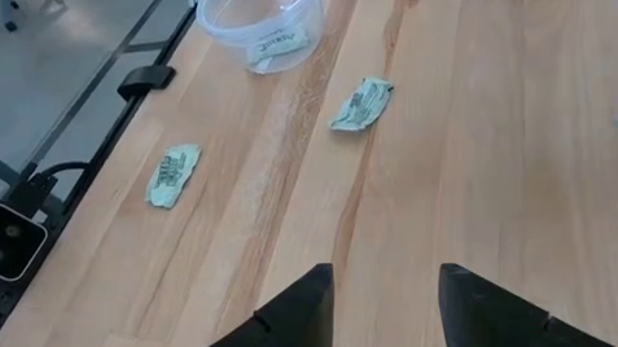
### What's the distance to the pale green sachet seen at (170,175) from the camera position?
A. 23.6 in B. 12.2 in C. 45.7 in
B

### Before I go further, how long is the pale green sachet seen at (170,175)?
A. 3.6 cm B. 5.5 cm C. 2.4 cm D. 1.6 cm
B

